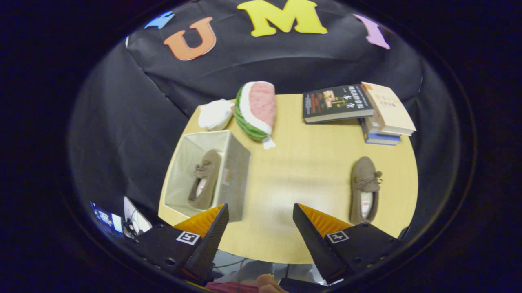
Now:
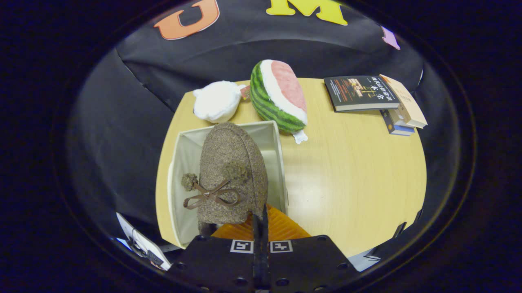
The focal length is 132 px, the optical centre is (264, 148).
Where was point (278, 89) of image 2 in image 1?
[248, 107]
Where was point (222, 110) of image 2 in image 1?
[216, 122]
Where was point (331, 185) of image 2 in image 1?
[286, 184]
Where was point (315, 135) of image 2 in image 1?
[283, 143]
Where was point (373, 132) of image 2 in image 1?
[343, 141]
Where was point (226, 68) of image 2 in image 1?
[228, 86]
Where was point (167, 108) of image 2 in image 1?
[185, 116]
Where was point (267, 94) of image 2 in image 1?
[240, 111]
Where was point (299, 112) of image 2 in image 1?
[262, 124]
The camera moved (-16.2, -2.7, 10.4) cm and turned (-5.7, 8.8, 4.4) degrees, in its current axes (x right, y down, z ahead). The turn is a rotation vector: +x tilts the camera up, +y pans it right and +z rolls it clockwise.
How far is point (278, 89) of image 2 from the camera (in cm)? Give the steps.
Match in image 1: (248, 107)
Lens distortion: too large to triangulate
Depth ≈ 27.8 cm
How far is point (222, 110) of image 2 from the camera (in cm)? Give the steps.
Match in image 1: (216, 122)
Lens distortion: too large to triangulate
Depth ≈ 33.6 cm
